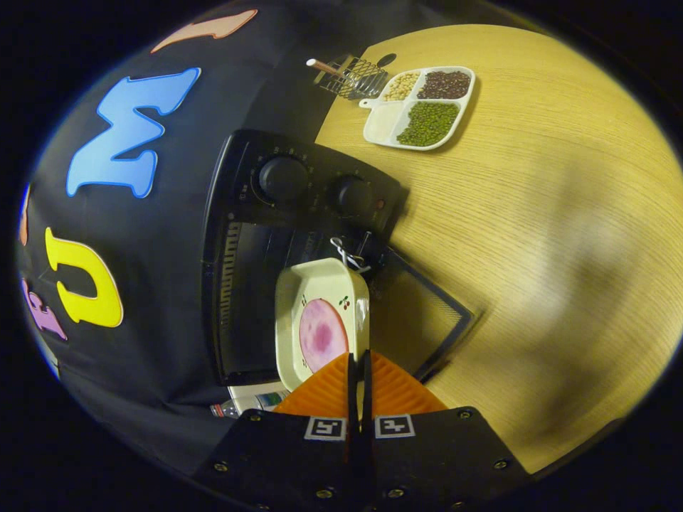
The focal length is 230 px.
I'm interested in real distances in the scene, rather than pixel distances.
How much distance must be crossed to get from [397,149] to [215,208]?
0.228 m

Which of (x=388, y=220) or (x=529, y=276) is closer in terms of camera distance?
(x=529, y=276)

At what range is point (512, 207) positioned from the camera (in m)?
0.146

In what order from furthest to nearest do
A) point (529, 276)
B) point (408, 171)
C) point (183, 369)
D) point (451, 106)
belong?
point (183, 369)
point (408, 171)
point (451, 106)
point (529, 276)

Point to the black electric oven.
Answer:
(255, 235)

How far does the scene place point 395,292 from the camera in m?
0.224

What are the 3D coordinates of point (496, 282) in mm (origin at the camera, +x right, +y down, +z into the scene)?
(131, 25, 158)

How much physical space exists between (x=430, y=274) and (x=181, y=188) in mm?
488

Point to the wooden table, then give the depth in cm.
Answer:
(538, 212), 12.7 cm

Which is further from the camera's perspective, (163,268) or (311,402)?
(163,268)

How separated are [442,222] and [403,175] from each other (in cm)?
8.9

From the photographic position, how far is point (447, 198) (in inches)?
7.96

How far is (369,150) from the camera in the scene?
0.987 feet

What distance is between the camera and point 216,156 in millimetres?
373

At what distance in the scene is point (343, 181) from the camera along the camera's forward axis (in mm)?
190

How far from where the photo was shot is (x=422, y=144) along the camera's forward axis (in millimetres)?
208

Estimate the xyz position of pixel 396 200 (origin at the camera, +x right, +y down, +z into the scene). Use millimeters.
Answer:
(60, -70, 239)

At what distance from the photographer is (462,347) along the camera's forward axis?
178 mm

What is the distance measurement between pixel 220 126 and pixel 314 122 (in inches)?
8.14

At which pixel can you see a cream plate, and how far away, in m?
(297, 299), 0.232 m
